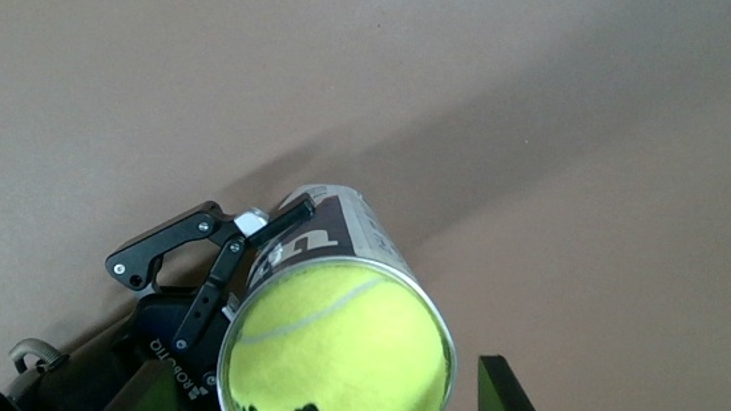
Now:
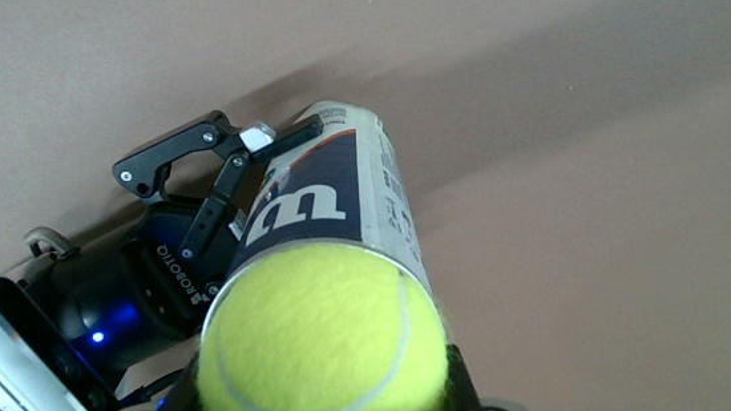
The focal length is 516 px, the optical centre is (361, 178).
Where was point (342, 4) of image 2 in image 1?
[308, 93]
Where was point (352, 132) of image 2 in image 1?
[331, 201]
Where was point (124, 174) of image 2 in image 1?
[117, 267]
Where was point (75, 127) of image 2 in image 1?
[63, 237]
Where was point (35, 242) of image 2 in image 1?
[20, 357]
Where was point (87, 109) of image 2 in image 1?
[75, 219]
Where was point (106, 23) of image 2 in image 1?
[91, 135]
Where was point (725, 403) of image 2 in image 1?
out of view
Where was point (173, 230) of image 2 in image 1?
[166, 322]
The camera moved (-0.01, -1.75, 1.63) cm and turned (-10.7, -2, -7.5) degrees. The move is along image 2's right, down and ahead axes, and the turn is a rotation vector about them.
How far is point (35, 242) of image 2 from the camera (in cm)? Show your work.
In image 1: (20, 357)
Lens distortion: small
Corrected for the turn = (20, 357) rotated by (10.7, 2, 7.5) degrees = (44, 211)
Parallax in y = 211 - 242 = -31 px
Pixels from centre = 211 - 178 = 33 px
Depth = (focal length × move down - pixels from centre × move ahead) / parallax = (516 × (-1.75) - 33 × 1.63) / (-31) = (-903 - 53.79) / (-31) = -956.79 / (-31) = 30.9 cm
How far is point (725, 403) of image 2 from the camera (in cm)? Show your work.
In image 1: out of view, so can't triangulate
Estimated depth ≈ 45.1 cm
